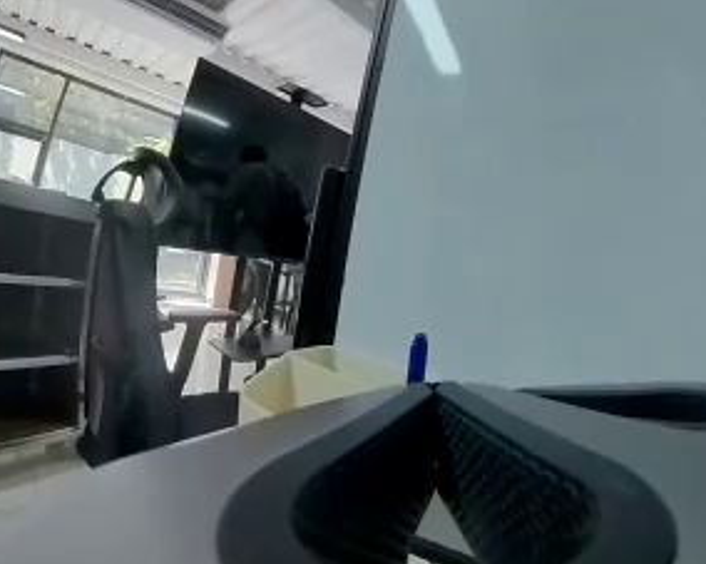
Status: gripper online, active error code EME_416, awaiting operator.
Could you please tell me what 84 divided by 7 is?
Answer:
84 divided by 7 is 12.
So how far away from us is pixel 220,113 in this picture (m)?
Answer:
1.33
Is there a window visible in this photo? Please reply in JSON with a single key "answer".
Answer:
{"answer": "yes"}
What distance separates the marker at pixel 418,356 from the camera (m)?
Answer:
0.24
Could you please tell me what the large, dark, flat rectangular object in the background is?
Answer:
It is a large display screen, such as a TV or monitor.
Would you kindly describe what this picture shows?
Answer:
A dark gripper is in front of a pale surface with a blue pen-like object and a cream container nearby, while an office-like room with a chair, a large screen, shelves and windows appears behind.
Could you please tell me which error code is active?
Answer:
EME_416
